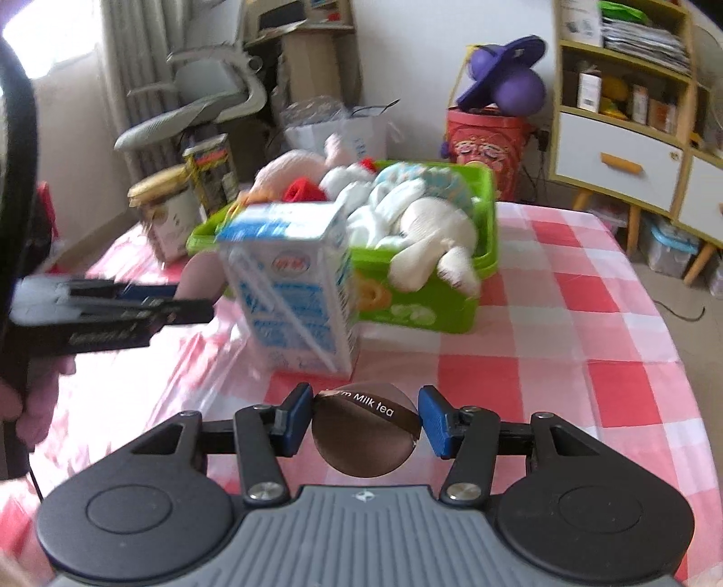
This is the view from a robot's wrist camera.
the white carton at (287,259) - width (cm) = 6.7
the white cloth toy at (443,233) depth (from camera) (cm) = 18.9
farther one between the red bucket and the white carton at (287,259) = red bucket
